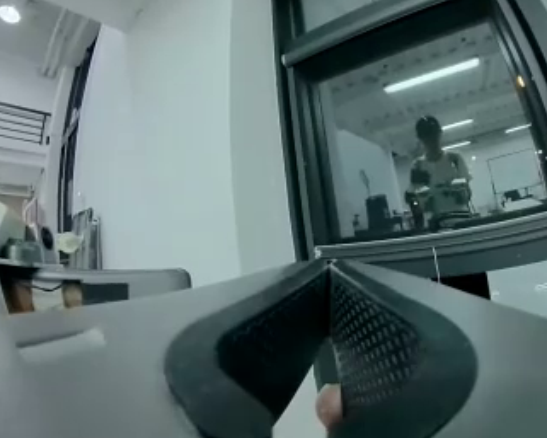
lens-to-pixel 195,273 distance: 84.2cm
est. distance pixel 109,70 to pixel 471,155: 225.8cm
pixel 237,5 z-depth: 71.0cm
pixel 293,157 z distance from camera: 84.3cm
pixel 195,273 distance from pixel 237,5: 89.9cm
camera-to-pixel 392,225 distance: 72.5cm
